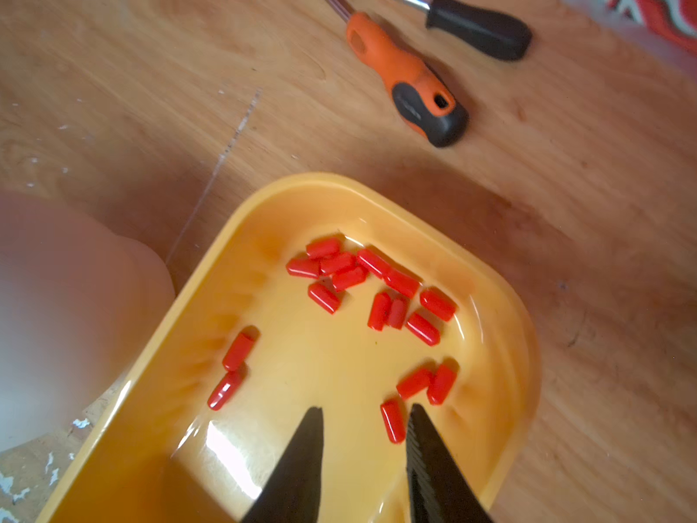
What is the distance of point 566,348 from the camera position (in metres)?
0.188

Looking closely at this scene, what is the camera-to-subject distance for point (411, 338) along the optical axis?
19.6 centimetres

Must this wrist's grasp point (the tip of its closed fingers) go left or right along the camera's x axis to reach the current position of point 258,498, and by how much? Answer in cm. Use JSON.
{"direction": "left", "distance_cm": 2.5}

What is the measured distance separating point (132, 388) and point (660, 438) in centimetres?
30.9

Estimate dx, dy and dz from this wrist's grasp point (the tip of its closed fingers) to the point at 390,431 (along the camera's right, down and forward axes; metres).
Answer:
(0.020, 0.051, 0.090)

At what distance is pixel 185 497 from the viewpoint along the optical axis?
0.657 ft

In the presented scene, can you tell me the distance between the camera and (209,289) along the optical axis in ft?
0.512

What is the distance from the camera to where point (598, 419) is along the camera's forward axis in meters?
0.182

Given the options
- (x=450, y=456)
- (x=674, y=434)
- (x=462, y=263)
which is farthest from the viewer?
(x=674, y=434)

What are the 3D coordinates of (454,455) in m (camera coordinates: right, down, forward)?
(0.058, 0.097, 0.157)

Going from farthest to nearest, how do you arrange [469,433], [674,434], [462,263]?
[674,434]
[469,433]
[462,263]

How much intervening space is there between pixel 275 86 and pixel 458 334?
21.8cm

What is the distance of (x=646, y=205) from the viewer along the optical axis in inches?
7.55

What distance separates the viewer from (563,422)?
18.4 centimetres

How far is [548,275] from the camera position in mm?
193

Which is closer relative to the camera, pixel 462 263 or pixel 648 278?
pixel 462 263

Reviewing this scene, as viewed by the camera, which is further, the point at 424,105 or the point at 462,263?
the point at 424,105

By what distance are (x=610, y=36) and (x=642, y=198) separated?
0.120 metres

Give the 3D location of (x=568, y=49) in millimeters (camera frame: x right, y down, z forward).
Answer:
(168, -151, 209)

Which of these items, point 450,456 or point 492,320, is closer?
point 450,456

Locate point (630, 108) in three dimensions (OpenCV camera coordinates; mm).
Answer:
(208, -105, 201)

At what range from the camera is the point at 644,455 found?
17.8 centimetres

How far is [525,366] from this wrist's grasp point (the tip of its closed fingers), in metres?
0.090

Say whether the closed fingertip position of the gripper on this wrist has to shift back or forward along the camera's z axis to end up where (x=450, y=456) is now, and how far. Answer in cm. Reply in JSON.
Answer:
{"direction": "back", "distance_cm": 2.4}

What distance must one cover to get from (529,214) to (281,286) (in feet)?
0.591

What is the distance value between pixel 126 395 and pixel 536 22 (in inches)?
13.69

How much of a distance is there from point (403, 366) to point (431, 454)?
126 millimetres
